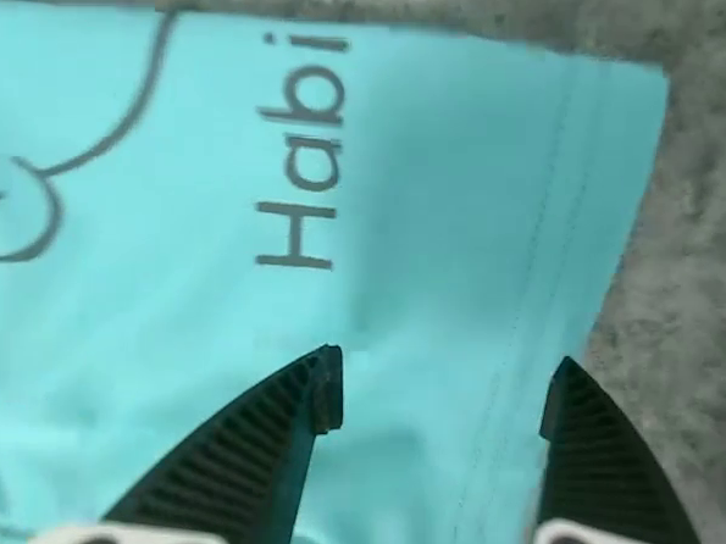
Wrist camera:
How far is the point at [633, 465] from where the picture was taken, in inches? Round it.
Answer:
4 inches
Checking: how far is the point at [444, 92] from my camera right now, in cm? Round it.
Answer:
12 centimeters
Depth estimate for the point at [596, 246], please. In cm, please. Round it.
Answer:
13 centimeters
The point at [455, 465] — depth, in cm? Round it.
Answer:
15 centimeters
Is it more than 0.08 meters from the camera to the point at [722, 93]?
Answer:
yes
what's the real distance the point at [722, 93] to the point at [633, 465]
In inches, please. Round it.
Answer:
3 inches
